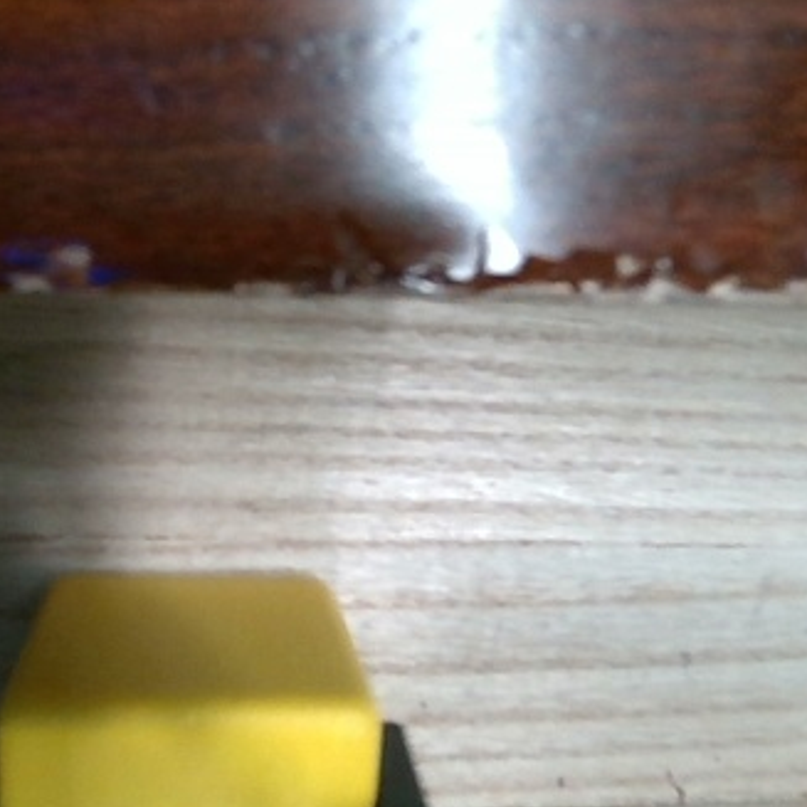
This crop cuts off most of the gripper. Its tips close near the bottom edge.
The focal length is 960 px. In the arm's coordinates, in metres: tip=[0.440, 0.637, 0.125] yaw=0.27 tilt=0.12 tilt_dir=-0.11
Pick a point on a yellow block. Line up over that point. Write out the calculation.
Yellow block: pixel (186, 783)
Going straight down, the gripper lands at: (199, 773)
Offset right in the image ≈ -0.003 m
Offset up in the image ≈ 0.019 m
Image right, in the arm's axes = (cos(yaw), sin(yaw)) = (cos(0.27), sin(0.27)) = (0.964, 0.267)
Image up, in the arm's axes = (-sin(yaw), cos(yaw)) = (-0.267, 0.964)
Move = offset right · image right + offset up · image up = -0.003 · (0.964, 0.267) + 0.019 · (-0.267, 0.964) = (-0.008, 0.018) m
Target = tip + move = (0.440, 0.637) + (-0.008, 0.018) = (0.432, 0.655) m
Distance to move = √((-0.008)² + 0.018²) = 0.01970 m
Lined up before moving (within 0.02 m)? 0.01970 < 0.02, so yes
